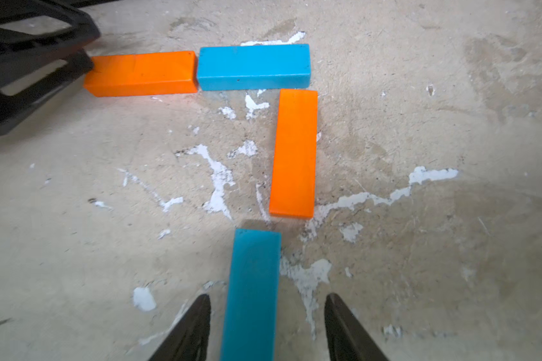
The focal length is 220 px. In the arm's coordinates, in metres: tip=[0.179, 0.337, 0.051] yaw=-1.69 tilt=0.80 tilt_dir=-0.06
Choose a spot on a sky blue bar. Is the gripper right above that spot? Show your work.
Sky blue bar: pixel (247, 348)
Going straight down, the gripper lands at: (270, 296)
Gap right in the image ≈ -0.012 m
Gap up in the image ≈ -0.025 m
Image right, in the arm's axes = (cos(yaw), sin(yaw)) = (cos(-1.69), sin(-1.69)) = (-0.119, -0.993)
Image up, in the arm's axes = (-sin(yaw), cos(yaw)) = (0.993, -0.119)
Move = gap right × image right + gap up × image up = -0.012 × (-0.119, -0.993) + (-0.025) × (0.993, -0.119) = (-0.023, 0.015) m
Target = tip + move = (0.179, 0.337) + (-0.023, 0.015) = (0.156, 0.352) m
Length of the move = √((-0.023)² + 0.015²) = 0.027 m
Lined up (within 0.02 m)? 0.027 ≥ 0.02, so no
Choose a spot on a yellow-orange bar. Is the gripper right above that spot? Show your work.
Yellow-orange bar: pixel (292, 194)
Going straight down, the gripper lands at: (270, 296)
Gap right in the image ≈ 0.014 m
Gap up in the image ≈ 0.056 m
Image right, in the arm's axes = (cos(yaw), sin(yaw)) = (cos(-1.69), sin(-1.69)) = (-0.119, -0.993)
Image up, in the arm's axes = (-sin(yaw), cos(yaw)) = (0.993, -0.119)
Move = gap right × image right + gap up × image up = 0.014 × (-0.119, -0.993) + 0.056 × (0.993, -0.119) = (0.054, -0.021) m
Target = tip + move = (0.179, 0.337) + (0.054, -0.021) = (0.233, 0.316) m
Length of the move = √(0.054² + (-0.021)²) = 0.058 m
Lined up (within 0.02 m)? 0.058 ≥ 0.02, so no
